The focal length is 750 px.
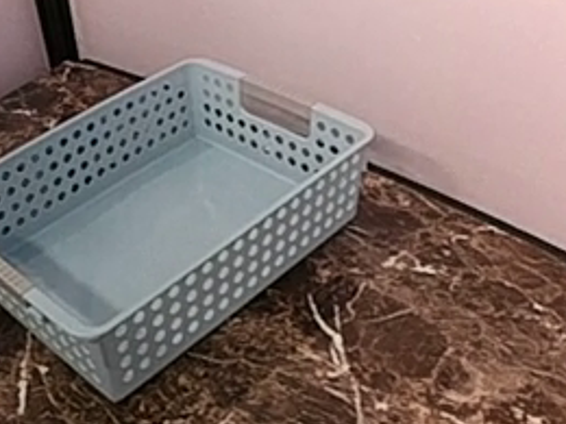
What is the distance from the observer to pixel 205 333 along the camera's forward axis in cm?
52.0

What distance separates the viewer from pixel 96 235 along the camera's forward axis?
606 mm

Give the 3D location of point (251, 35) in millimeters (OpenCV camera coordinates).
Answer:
(-27, -175, 733)

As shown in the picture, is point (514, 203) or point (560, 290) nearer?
point (560, 290)

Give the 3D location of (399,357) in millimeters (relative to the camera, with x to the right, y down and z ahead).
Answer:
(84, 100, 518)

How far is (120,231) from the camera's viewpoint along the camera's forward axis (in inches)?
24.02

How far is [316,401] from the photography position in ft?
1.60

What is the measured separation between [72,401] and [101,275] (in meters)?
0.12

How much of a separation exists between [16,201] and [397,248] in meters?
0.31

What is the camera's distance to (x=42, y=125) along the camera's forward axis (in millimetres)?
760

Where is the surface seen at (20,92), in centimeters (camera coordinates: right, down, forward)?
(-29.6, -14.4, 81.7)

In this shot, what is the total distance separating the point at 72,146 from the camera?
610mm

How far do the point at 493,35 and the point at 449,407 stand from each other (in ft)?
0.96

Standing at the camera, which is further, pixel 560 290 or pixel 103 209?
pixel 103 209

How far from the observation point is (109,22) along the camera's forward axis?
84.4 centimetres

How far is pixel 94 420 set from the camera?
46.7cm

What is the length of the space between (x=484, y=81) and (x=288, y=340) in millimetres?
271

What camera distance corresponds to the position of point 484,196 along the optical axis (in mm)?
659

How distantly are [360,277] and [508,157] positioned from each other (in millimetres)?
173

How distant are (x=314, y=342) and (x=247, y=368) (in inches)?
2.14
